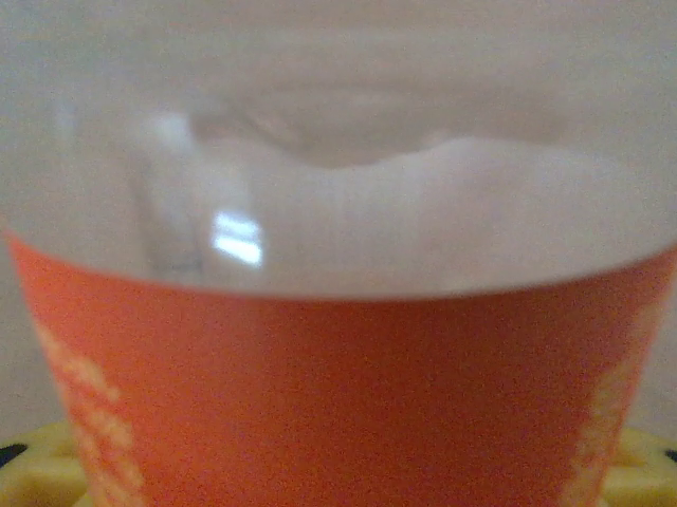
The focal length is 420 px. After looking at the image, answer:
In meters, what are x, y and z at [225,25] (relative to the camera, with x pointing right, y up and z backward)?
(-0.072, 0.148, -0.268)

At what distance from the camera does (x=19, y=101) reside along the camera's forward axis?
26.0 centimetres

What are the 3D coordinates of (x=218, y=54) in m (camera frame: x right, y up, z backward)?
(-0.076, 0.129, -0.267)

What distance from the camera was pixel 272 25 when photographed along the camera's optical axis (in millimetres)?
267

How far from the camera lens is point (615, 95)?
25.7cm

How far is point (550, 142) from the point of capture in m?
0.25

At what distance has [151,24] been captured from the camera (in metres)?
0.27

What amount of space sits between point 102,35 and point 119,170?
0.10m

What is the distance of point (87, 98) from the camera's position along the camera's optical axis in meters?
0.27

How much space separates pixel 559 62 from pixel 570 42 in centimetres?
1.6

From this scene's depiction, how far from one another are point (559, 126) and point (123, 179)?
0.889 feet

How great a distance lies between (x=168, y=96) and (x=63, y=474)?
25.4cm

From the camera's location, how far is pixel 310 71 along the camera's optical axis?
0.26 metres

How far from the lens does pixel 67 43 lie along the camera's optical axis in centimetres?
27.0

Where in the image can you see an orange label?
(339, 401)
